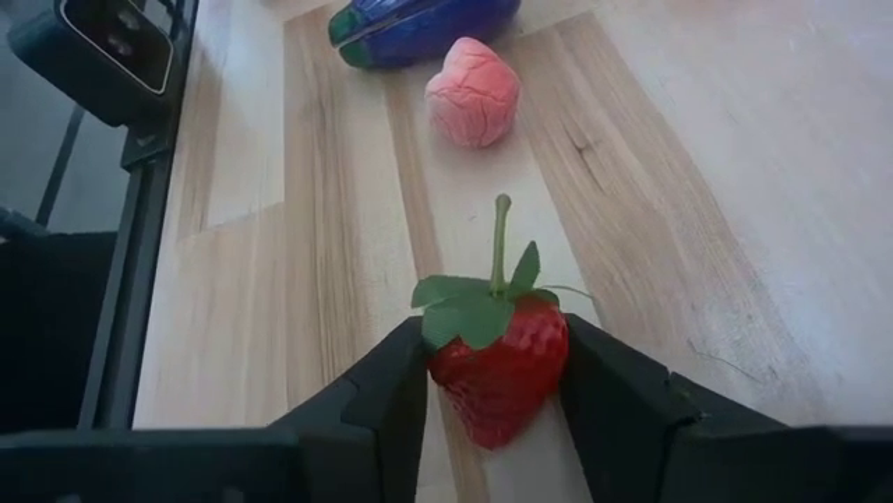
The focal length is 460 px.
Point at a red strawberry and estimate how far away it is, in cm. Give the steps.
Position in the image: (498, 359)
Endpoints: (429, 350), (557, 298)
Size in pixels = sqrt((557 - 429)**2 + (350 - 298)**2) = 138 px
Real size ~ 2.9 cm
Depth = focal length * real size / size in pixels = 460 * 2.9 / 138 = 9.7 cm
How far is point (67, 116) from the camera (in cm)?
193.4
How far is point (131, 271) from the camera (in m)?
0.166
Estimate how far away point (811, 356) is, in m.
0.096
